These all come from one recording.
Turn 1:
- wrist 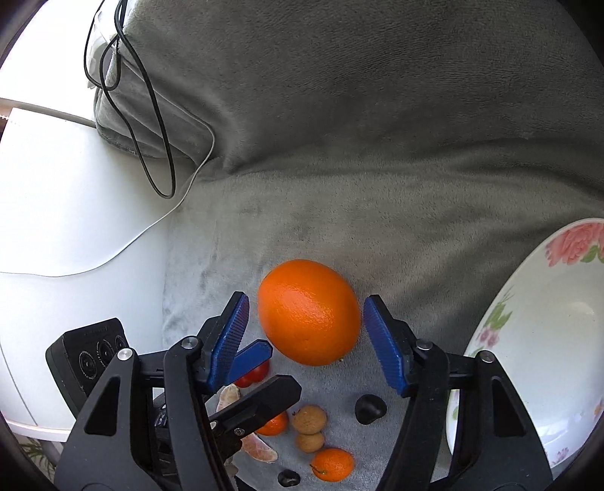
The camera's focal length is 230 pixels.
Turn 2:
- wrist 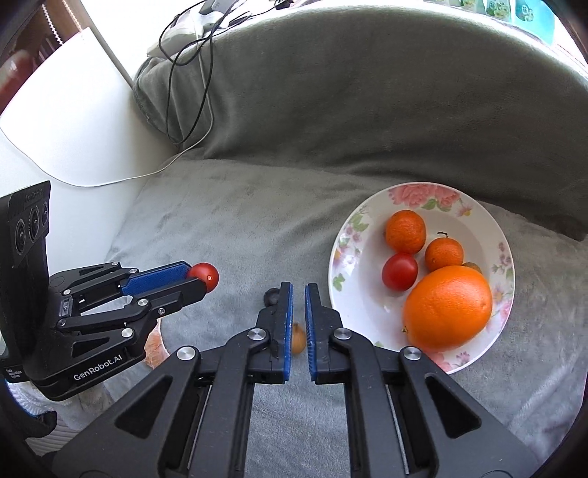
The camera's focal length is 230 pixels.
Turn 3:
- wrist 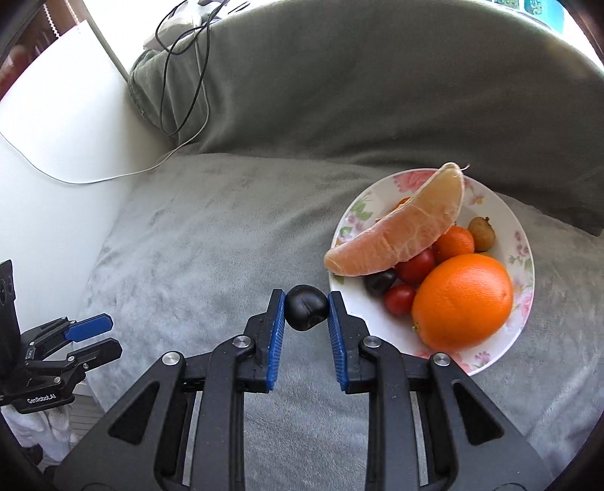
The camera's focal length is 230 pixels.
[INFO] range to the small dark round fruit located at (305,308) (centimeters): 10.7
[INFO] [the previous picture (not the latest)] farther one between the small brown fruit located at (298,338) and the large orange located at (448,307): small brown fruit
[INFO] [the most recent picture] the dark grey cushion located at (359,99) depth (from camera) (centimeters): 20.3
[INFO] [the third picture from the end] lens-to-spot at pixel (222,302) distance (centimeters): 24.0
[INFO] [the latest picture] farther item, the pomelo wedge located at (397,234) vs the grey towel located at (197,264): grey towel
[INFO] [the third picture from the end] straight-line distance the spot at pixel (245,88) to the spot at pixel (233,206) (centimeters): 14.1
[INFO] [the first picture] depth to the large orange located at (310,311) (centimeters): 13.5
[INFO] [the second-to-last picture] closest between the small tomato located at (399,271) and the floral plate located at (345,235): small tomato
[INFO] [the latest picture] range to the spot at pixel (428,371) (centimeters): 6.3
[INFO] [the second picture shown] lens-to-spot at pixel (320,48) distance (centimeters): 15.9
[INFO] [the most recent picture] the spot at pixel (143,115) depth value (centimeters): 32.2
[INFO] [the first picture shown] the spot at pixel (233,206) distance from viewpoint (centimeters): 24.7
